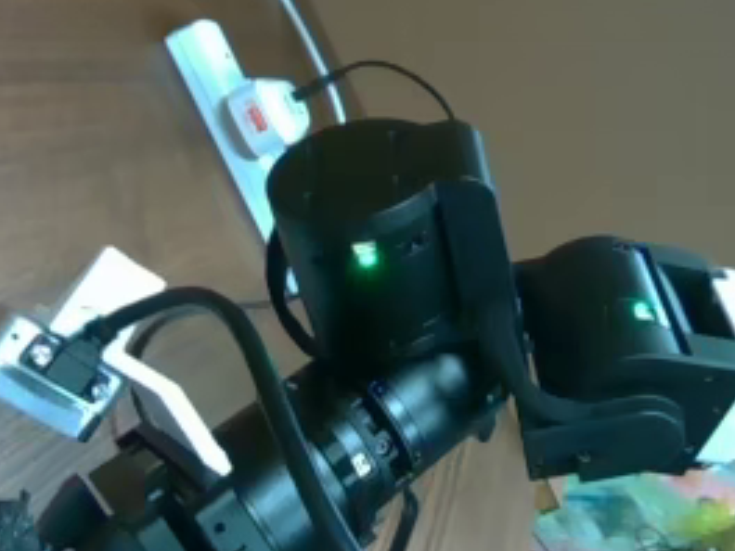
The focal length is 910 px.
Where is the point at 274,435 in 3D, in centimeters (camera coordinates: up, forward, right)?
(-4.6, 26.9, -2.6)

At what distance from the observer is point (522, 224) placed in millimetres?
1017

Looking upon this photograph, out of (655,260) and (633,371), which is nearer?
(633,371)

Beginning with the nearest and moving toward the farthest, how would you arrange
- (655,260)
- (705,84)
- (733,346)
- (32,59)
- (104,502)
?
(104,502)
(733,346)
(655,260)
(32,59)
(705,84)

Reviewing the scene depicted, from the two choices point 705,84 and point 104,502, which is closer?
point 104,502

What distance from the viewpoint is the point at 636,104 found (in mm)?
953

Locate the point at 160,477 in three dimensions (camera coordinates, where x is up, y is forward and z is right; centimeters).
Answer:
(-5.7, 26.9, -5.8)

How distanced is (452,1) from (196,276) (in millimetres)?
557

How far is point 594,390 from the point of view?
0.934ft

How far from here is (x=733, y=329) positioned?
0.301 meters

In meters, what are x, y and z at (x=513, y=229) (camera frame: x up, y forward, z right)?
(0.053, 1.021, 0.169)

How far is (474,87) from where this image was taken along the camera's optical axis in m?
0.988

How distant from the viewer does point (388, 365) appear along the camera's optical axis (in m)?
0.287

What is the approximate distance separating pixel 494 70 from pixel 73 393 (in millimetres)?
789

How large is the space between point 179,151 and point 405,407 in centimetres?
34.8

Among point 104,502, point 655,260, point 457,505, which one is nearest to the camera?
point 104,502

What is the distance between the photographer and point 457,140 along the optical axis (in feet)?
0.877

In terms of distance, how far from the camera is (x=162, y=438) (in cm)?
27.5

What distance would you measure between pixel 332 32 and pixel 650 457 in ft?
2.629

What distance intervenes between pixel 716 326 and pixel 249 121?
1.276 feet

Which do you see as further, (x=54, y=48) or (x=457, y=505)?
(x=457, y=505)

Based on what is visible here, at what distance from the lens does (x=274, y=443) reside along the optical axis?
27.3 cm

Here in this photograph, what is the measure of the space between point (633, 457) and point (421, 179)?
0.119 m
